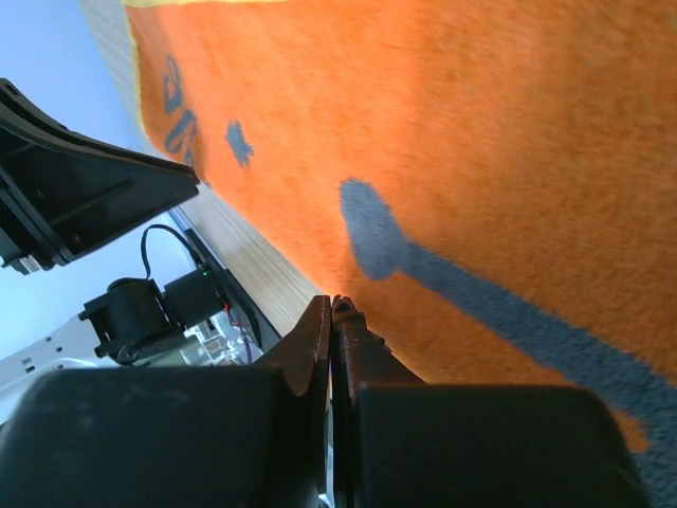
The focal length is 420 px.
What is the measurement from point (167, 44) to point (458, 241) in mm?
211

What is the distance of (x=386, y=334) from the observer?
0.152 meters

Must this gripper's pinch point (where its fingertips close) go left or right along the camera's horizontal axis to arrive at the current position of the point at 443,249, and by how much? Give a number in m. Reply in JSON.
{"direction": "right", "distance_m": 0.030}

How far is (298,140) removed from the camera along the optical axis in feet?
0.497

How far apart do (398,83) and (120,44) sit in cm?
40.4

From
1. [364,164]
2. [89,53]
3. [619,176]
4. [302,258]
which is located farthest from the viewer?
[89,53]

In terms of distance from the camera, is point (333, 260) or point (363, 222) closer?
point (363, 222)

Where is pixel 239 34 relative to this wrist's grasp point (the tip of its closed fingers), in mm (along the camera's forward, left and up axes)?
(4, 35, 100)

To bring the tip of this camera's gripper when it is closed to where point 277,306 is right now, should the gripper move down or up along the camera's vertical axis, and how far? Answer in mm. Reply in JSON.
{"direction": "down", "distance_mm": 26}

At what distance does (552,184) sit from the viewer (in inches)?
3.02

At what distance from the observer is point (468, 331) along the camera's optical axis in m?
0.115

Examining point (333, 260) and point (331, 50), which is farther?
point (333, 260)

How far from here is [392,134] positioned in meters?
0.108

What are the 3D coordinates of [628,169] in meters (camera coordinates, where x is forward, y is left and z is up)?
(0.065, -0.045, 0.013)

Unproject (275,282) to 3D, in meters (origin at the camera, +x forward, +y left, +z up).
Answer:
(0.314, 0.049, -0.022)

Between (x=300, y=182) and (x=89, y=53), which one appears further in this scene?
(x=89, y=53)

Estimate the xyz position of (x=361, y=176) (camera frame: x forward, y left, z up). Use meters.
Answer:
(0.128, -0.007, 0.024)

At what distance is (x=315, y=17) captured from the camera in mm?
113

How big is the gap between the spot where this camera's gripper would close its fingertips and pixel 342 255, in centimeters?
2.0

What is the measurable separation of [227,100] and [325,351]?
14.4 cm

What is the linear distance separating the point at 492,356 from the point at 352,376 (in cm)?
5.4

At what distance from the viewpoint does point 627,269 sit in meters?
0.072

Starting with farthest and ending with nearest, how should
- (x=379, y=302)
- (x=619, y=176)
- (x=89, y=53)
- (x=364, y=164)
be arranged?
(x=89, y=53) > (x=379, y=302) > (x=364, y=164) > (x=619, y=176)

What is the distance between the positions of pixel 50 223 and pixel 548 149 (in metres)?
0.244

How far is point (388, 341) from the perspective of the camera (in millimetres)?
153

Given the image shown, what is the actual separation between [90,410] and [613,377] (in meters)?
0.092

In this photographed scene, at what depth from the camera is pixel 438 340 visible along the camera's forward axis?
128 millimetres
